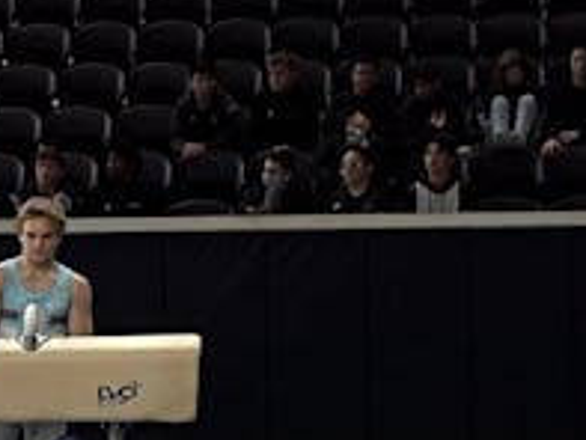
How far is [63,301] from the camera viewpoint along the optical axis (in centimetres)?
1150

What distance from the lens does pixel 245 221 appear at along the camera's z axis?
48.0 feet

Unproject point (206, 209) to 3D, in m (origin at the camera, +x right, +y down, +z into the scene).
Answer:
(-0.45, -0.05, 15.32)

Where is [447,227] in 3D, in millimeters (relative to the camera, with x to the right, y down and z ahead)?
(769, 37, 14631)

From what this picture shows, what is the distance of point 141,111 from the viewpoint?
55.5 ft

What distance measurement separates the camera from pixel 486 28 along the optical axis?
1827 cm

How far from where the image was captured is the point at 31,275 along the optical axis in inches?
453

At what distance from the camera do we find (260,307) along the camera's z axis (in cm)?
1462

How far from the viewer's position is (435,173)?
1504 centimetres

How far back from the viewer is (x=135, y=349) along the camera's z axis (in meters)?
10.9

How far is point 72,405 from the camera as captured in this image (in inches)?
428

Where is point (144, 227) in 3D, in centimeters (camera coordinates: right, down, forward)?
(-74, 4, 1459)
